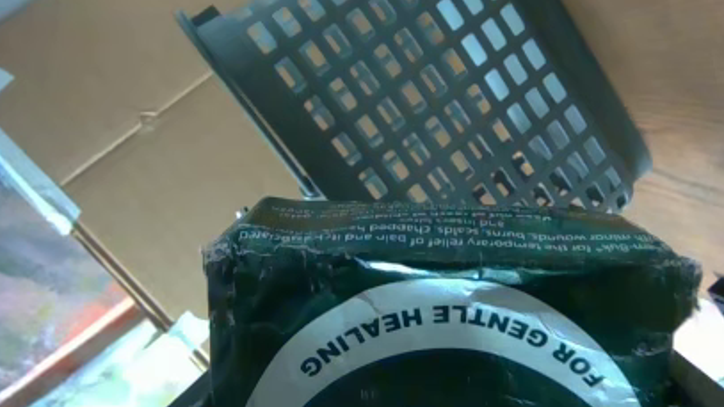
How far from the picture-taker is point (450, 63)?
47.0cm

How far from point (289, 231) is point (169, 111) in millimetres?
853

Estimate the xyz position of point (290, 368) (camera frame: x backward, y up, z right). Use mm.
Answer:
(-74, -20, -9)

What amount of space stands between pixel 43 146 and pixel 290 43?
22.93 inches

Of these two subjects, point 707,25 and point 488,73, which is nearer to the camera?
point 707,25

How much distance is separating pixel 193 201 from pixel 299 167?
482 mm

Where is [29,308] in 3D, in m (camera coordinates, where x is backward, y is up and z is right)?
(-0.899, -0.153, -0.483)

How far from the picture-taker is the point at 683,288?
0.225ft

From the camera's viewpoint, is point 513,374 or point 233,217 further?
point 233,217

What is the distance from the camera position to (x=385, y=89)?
1.521 ft

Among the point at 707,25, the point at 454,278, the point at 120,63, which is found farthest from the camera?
the point at 120,63

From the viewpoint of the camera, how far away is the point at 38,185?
0.875 m

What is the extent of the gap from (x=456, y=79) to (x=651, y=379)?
0.424m

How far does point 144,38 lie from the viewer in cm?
85.5

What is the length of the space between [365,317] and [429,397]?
0.51 inches

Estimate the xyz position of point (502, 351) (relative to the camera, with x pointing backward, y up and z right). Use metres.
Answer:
(-0.070, -0.018, 0.017)

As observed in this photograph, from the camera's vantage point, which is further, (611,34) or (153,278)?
(153,278)

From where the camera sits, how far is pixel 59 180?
87.7cm

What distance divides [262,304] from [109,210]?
889mm

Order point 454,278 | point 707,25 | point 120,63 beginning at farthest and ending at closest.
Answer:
point 120,63, point 707,25, point 454,278

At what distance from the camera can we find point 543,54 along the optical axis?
487mm

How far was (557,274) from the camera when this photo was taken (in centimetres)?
6.9

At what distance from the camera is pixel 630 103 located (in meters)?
0.501
